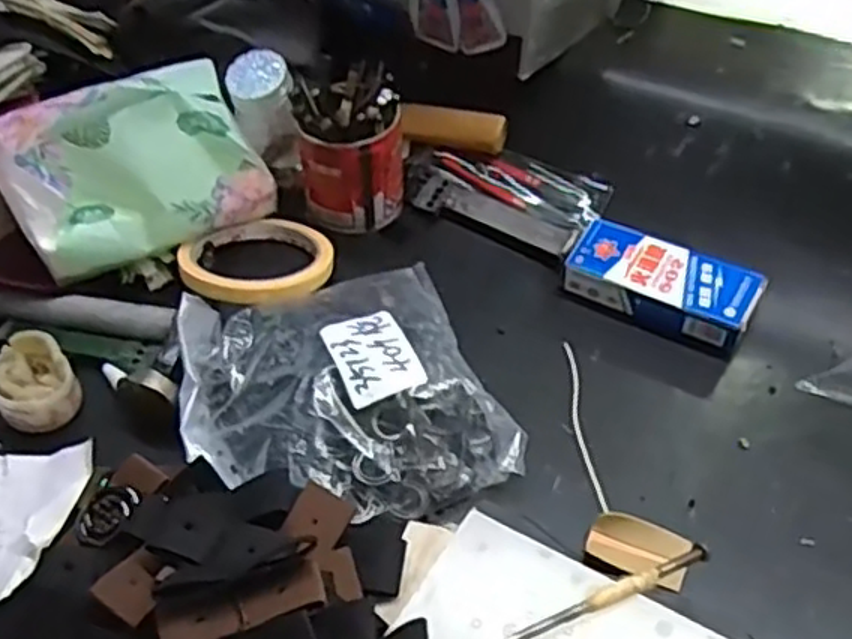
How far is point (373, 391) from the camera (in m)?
0.425
